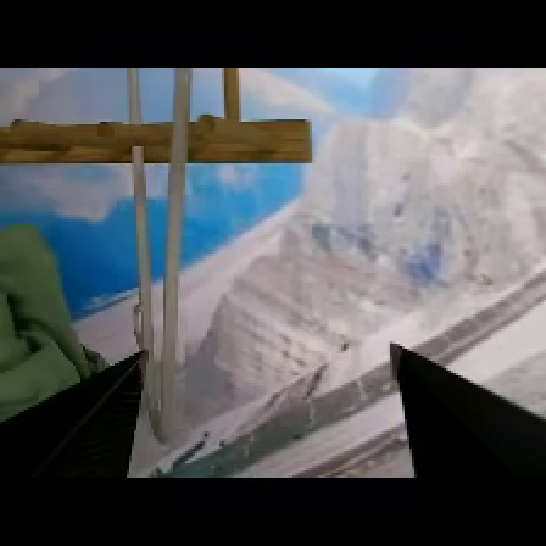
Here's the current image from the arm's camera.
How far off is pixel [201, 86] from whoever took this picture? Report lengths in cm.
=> Maybe 31.2 cm.
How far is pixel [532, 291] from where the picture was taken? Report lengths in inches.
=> It's roughly 10.8 in from the lens.
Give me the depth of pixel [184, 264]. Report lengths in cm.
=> Approximately 33.0 cm.
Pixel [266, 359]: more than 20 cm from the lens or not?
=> Yes.
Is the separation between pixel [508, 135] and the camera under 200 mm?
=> No.
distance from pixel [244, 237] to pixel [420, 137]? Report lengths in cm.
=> Around 10.2 cm, point to point.
